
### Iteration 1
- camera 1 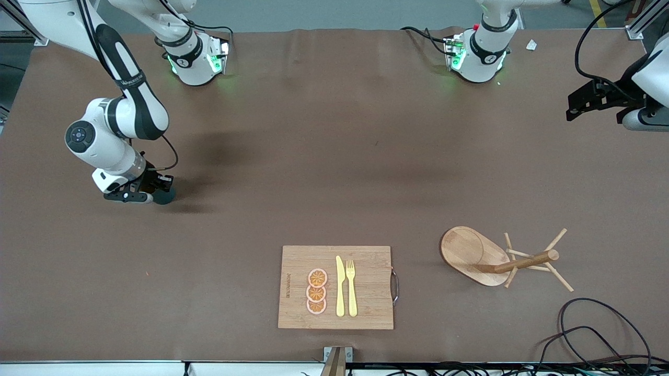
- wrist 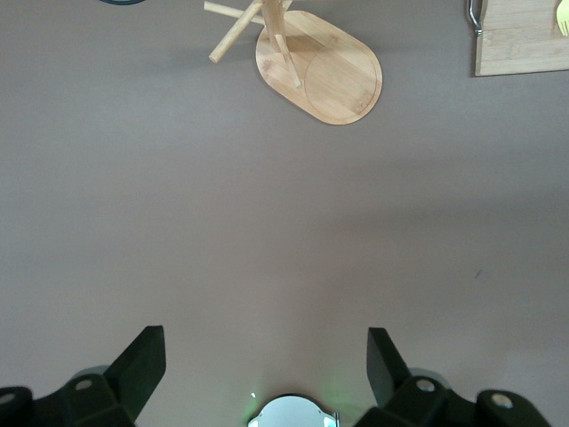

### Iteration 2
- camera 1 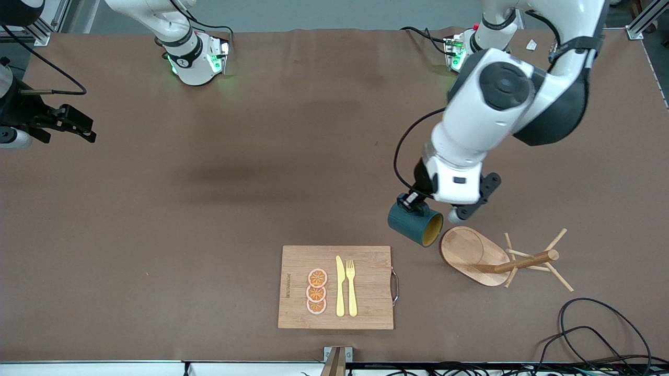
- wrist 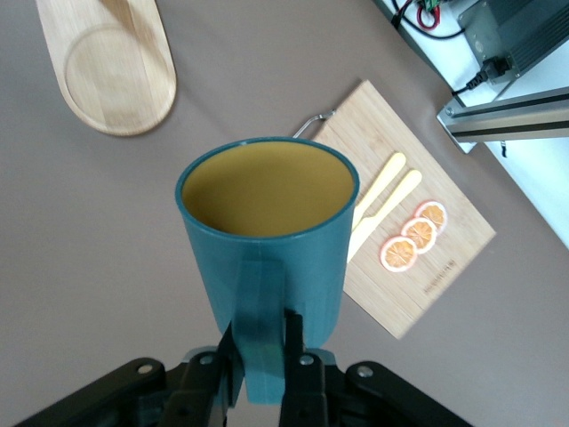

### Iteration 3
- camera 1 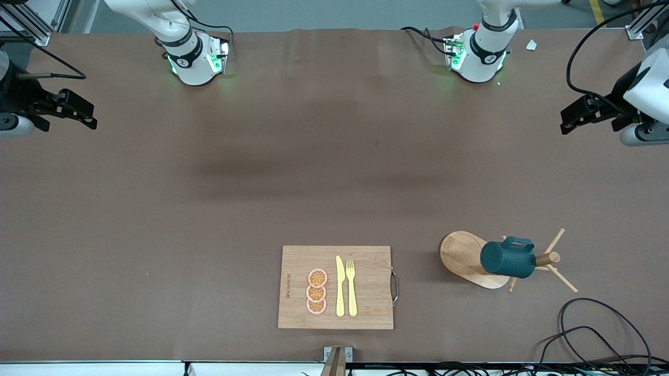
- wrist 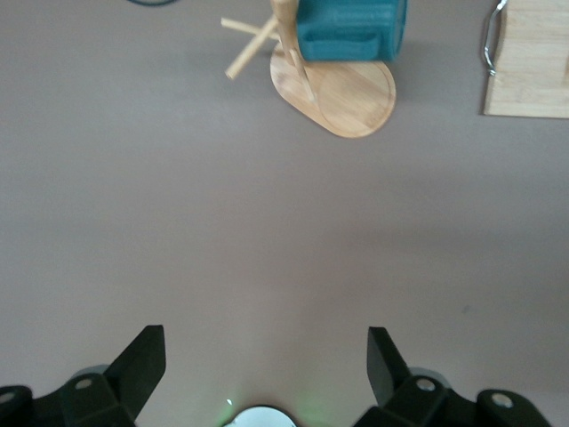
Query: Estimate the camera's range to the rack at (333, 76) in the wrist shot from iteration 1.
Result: Roughly 565 millimeters
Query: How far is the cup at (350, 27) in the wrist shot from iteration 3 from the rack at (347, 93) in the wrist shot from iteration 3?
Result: Roughly 230 millimeters
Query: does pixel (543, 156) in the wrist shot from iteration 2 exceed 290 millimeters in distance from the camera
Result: Yes
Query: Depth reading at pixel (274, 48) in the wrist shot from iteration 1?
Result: Roughly 546 millimeters
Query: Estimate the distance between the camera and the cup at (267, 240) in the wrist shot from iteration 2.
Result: Roughly 124 millimeters
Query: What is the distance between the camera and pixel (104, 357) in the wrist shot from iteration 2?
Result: Roughly 484 millimeters
